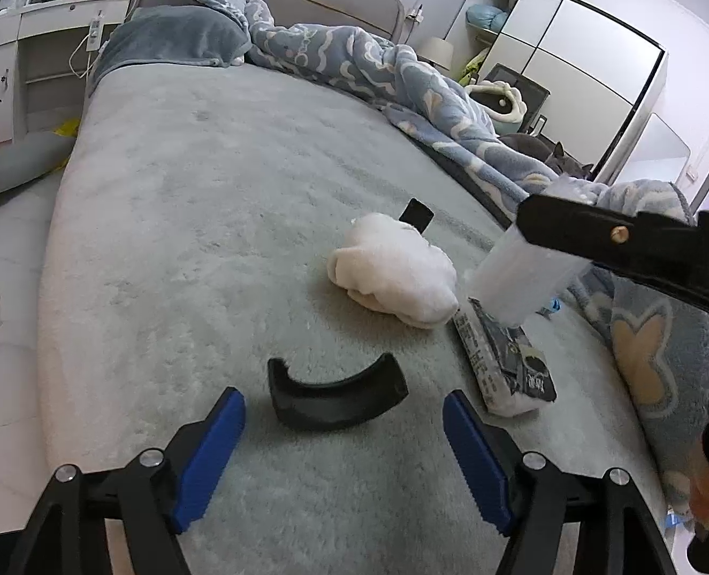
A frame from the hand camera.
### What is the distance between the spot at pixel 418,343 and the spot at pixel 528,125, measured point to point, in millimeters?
2131

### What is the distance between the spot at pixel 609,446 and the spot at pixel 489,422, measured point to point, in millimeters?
138

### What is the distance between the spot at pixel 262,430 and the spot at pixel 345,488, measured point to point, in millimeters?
38

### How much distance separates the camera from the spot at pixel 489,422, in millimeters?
153

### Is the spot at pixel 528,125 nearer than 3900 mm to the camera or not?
yep

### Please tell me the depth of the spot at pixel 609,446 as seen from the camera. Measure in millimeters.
175

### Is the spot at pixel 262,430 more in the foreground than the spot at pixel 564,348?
yep

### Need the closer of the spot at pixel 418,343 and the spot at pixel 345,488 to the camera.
spot at pixel 345,488

